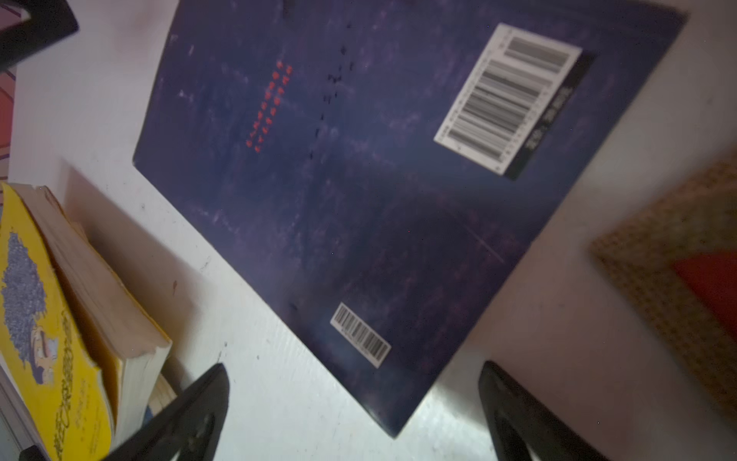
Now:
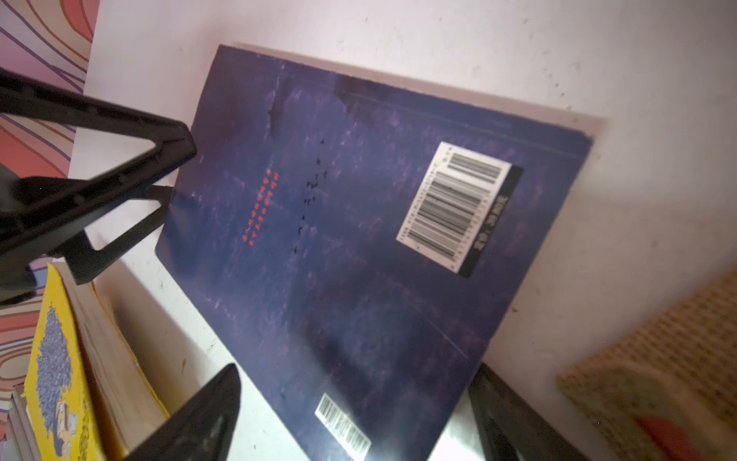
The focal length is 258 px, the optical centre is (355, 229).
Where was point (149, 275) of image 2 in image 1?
[128, 197]
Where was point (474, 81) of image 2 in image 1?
out of view
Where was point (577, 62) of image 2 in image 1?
out of view
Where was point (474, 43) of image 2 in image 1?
out of view
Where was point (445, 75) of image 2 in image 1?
out of view
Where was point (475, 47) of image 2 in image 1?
out of view
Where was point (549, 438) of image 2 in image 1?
on the gripper
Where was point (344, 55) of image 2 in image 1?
out of view
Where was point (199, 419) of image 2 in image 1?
on the gripper
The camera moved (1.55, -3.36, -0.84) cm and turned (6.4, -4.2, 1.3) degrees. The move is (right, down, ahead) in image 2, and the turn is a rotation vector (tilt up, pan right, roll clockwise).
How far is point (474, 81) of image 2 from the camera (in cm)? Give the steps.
Same point in image 1: out of view, so can't triangulate
Estimated depth ≈ 10.5 cm
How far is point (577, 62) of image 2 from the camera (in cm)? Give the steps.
Same point in image 1: out of view, so can't triangulate
Estimated depth ≈ 9.0 cm
